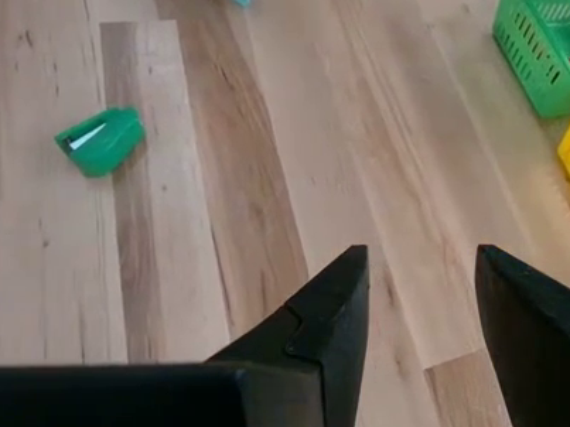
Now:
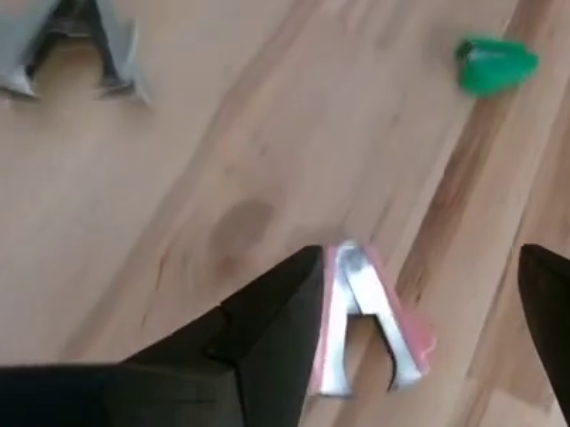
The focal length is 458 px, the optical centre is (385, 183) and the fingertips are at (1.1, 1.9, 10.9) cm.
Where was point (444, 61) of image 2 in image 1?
[62, 163]
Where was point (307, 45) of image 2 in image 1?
out of view
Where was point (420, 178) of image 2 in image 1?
[99, 272]
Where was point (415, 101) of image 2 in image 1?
[54, 215]
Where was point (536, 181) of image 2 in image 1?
[208, 195]
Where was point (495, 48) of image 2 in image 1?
[92, 126]
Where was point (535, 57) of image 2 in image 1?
[132, 107]
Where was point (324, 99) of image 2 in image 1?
out of view
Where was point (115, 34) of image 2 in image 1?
out of view
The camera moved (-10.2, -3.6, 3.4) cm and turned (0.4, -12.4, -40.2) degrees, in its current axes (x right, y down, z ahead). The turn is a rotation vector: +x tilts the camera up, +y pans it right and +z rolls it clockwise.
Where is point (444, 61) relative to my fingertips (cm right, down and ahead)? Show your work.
Match in image 1: (62, 163)
Lens distortion: small
Corrected for the turn = (62, 163) rotated by (-0.4, 12.4, 40.2) degrees = (262, 17)
Disparity in x = 262 − 444 = -182 px
Pixels from centre = 262 − 385 = -123 px
Depth = (focal length × move right − pixels from centre × move ahead) ÷ disparity = (458 × (-10.2) − (-123) × 3.4) ÷ (-182) = (-4671.6 − (-418.2)) ÷ (-182) = -4253.4 ÷ (-182) = 23.4 cm
Right of the camera = (x − centre x) × depth ÷ focal length = (444 − 385) × 23.4 ÷ 458 = 3.0 cm
Down from the camera = (y − centre y) × depth ÷ focal length = (61 − 183) × 23.4 ÷ 458 = -6.2 cm
From the fingertips = (right, down, depth) − fingertips = (3.0, -6.2, 23.4) − (1.1, 1.9, 10.9) = (1.9, -8.1, 12.5) cm
Would closing now pinch that exact spot? no
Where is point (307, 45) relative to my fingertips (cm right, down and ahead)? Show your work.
Match in image 1: out of view, so can't triangulate
Depth by eye ≈ 20.6 cm
Right of the camera = (x − centre x) × depth ÷ focal length = (307 − 385) × 20.6 ÷ 458 = -3.5 cm
Down from the camera = (y − centre y) × depth ÷ focal length = (45 − 183) × 20.6 ÷ 458 = -6.2 cm
From the fingertips = (right, down, depth) − fingertips = (-3.5, -6.2, 20.6) − (1.1, 1.9, 10.9) = (-4.6, -8.1, 9.7) cm
Would closing now pinch that exact spot? no
